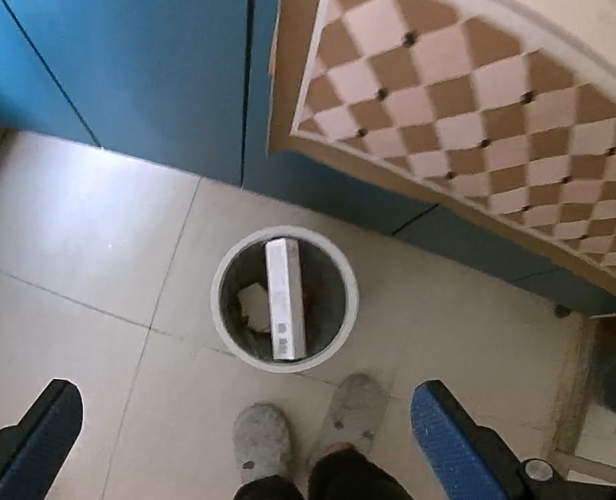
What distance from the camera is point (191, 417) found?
0.859 metres

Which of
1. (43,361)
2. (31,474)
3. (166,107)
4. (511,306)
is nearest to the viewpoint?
(31,474)

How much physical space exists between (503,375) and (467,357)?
0.144 meters

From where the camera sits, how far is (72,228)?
883 mm

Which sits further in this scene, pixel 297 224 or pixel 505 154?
pixel 297 224

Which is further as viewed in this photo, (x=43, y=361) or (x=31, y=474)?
(x=43, y=361)

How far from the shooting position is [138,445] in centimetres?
82.2

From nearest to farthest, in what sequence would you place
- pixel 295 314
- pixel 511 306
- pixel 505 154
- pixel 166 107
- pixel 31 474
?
pixel 31 474 → pixel 505 154 → pixel 166 107 → pixel 295 314 → pixel 511 306

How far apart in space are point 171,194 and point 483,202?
711 millimetres

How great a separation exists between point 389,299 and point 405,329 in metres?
0.085

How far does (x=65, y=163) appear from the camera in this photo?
903 millimetres

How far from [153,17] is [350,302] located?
541 millimetres

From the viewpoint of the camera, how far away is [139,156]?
855 mm

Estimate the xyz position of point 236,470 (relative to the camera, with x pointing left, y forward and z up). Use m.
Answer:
(0.154, 0.852, -0.522)

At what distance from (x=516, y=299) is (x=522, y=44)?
934 mm

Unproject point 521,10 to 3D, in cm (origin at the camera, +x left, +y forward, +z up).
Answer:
(-17.1, 24.2, 18.1)

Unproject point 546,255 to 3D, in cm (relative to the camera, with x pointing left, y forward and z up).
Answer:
(-38.8, 57.7, -0.6)

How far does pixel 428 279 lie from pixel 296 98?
698mm

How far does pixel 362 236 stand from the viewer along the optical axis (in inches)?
39.09

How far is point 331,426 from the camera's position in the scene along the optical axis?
2.898 ft

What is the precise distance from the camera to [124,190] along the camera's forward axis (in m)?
0.919

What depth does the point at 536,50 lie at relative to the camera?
0.875ft

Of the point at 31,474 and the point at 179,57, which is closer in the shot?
the point at 31,474
